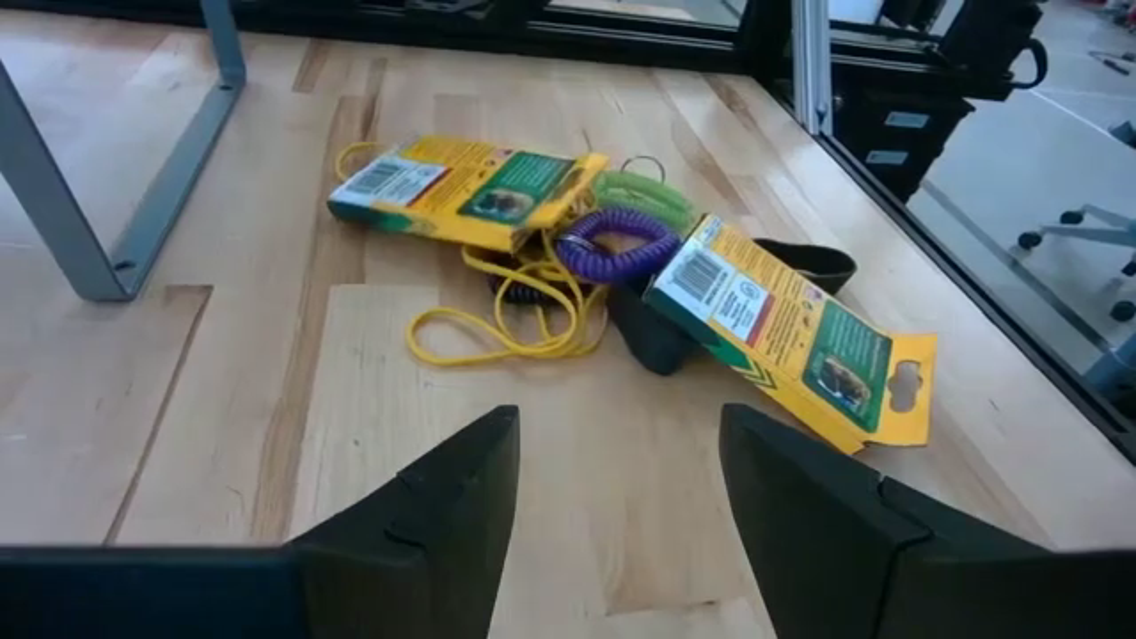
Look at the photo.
* **the box near x=842, y=371 measured length:** 0.111 meters
* **depth reading for the grey stand near x=103, y=276:** 0.200 meters
